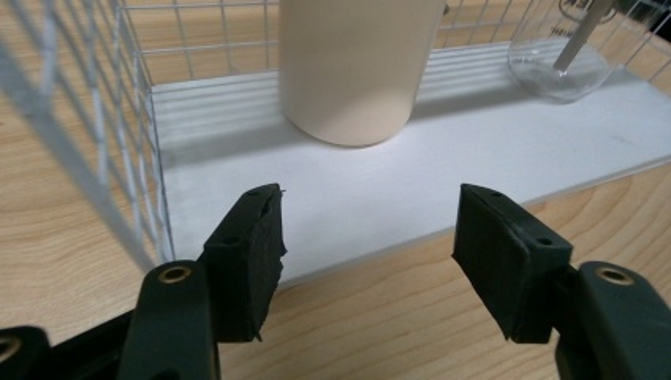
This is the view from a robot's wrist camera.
Could you estimate how far pixel (510, 117) is from the camera? 24.2 centimeters
Which has the lower depth value, pixel (496, 81) or pixel (242, 295)? Pixel (242, 295)
Point to any cup, then give the depth in cm. (353, 67), 16.4 centimeters
